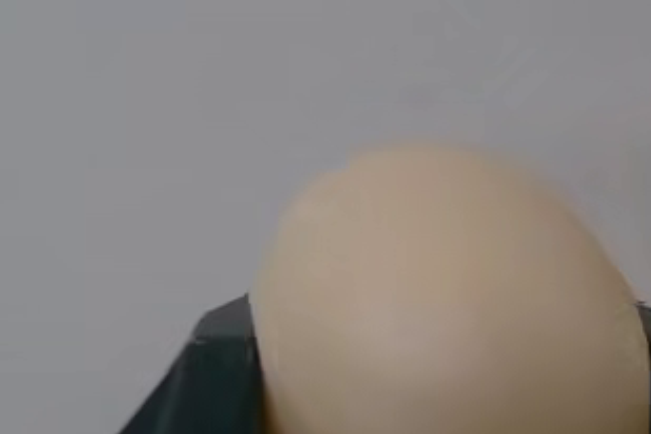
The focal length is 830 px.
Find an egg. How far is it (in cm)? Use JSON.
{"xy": [451, 338], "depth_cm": 6.6}
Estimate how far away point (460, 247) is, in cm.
7.0
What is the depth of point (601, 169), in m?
0.11
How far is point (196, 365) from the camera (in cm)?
7.6
